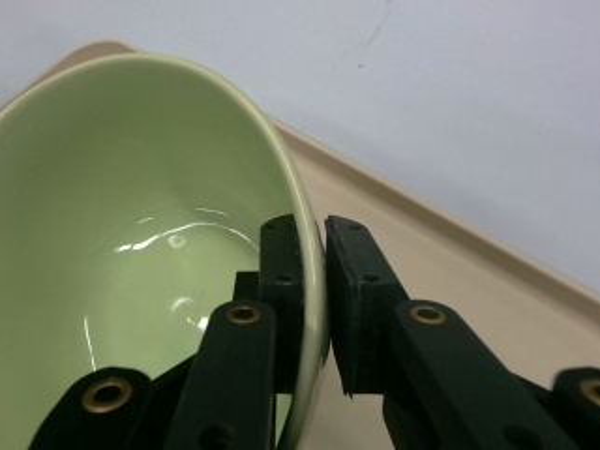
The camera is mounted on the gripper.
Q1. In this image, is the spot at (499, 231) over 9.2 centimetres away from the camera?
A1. Yes

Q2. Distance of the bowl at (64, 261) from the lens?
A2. 12.5 centimetres

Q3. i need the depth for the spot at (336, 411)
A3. 16.3 centimetres

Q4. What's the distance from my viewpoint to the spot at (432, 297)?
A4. 18.0 centimetres

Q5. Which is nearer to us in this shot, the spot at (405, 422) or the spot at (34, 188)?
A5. The spot at (405, 422)

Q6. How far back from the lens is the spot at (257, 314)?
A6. 6.6 centimetres

